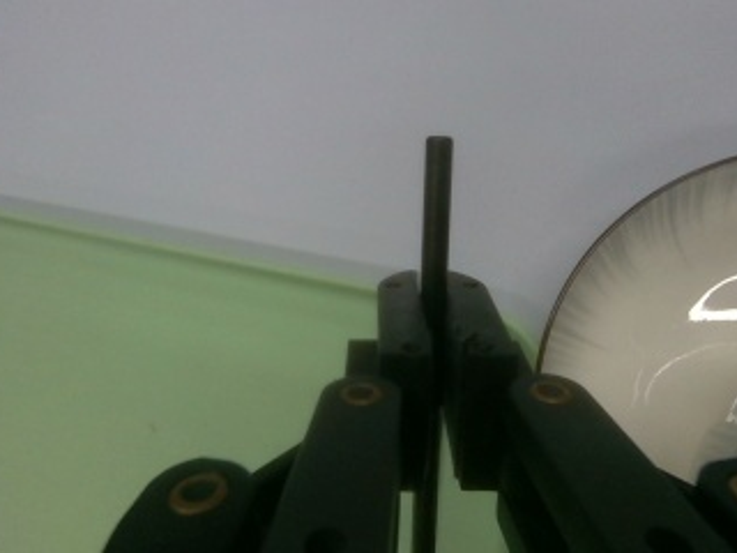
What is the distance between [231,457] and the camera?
221 mm

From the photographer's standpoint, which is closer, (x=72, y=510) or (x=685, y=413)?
(x=685, y=413)

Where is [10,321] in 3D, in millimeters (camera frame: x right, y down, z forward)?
(-186, 23, 262)

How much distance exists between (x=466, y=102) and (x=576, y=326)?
0.106 meters

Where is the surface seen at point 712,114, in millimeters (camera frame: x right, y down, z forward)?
(135, -64, 191)

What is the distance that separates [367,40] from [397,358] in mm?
199

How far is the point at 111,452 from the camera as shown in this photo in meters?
0.237

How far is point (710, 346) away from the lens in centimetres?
17.7

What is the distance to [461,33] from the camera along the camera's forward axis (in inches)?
8.71

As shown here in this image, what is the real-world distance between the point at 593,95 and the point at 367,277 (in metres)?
0.120

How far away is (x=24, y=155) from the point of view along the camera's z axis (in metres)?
0.278

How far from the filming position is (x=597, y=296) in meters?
0.182

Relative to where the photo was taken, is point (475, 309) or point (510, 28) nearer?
point (475, 309)

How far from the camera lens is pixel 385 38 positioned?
0.756ft

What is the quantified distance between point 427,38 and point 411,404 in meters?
0.197

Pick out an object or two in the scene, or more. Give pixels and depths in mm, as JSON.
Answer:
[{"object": "plate", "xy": [675, 300], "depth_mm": 180}, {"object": "stick", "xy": [434, 208], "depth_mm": 93}]

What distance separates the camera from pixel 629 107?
0.199m

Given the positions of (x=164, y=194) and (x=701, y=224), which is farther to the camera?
(x=164, y=194)
